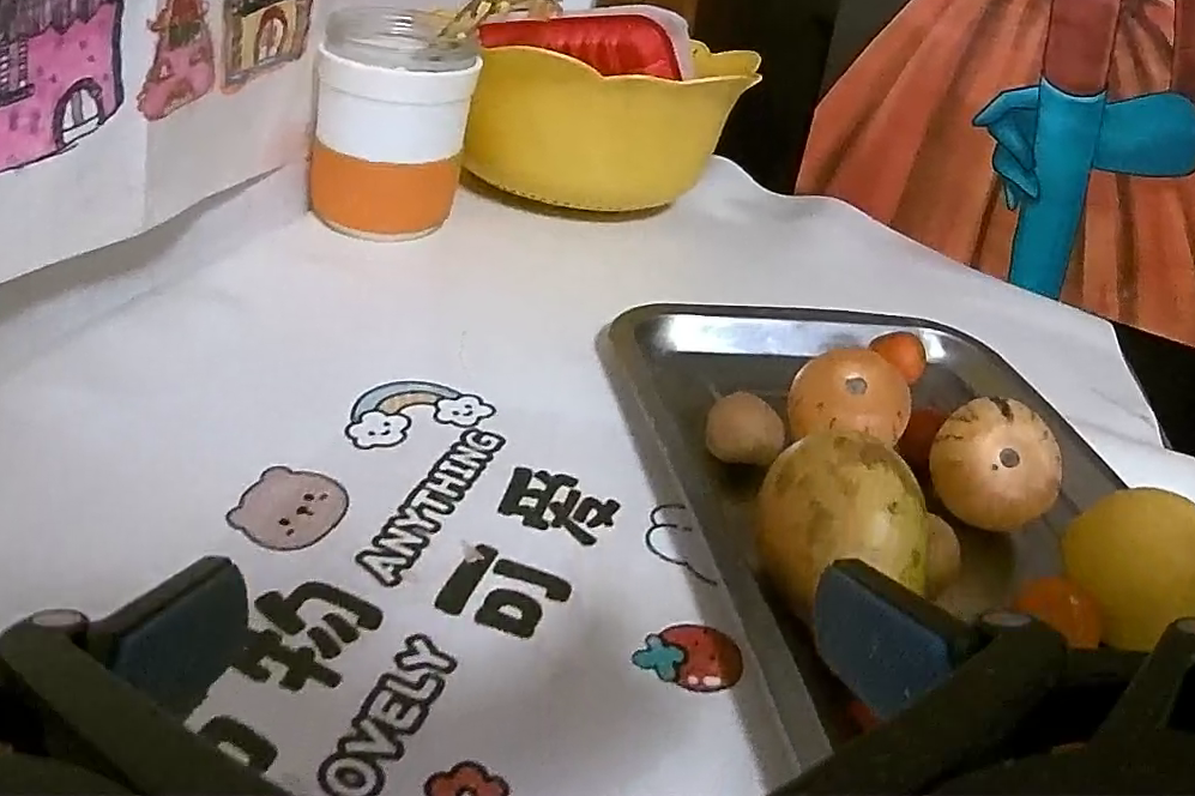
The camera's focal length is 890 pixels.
To move the view from the round yellow fruit near (1145, 549) over to the white-and-orange jar, should the camera pan left or right?
Answer:
Left
Which is horizontally closer to the left edge of the image, the round yellow fruit near (1145, 549) or the white-and-orange jar?
Answer:
The white-and-orange jar
If a sonar at the camera pinged, whose echo would come back last, the round yellow fruit near (1145, 549) or the white-and-orange jar?
Answer:
The white-and-orange jar
Reading the photo row by row from the top, which of the round yellow fruit near (1145, 549) or the white-and-orange jar would you reach first?
Answer:
The white-and-orange jar
